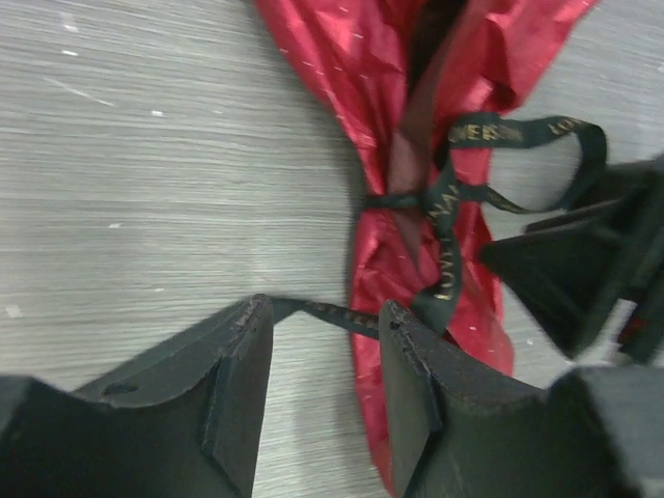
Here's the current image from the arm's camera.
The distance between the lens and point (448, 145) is 28.3 cm.
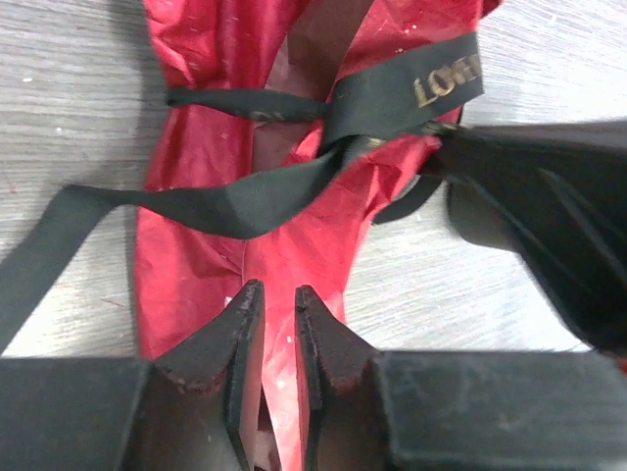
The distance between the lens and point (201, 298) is 21.7 cm.
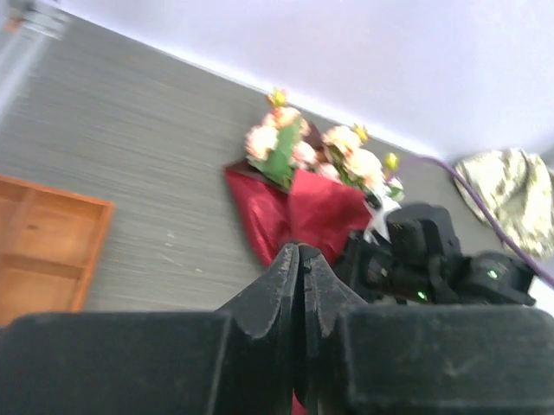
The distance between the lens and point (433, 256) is 39.4 cm.
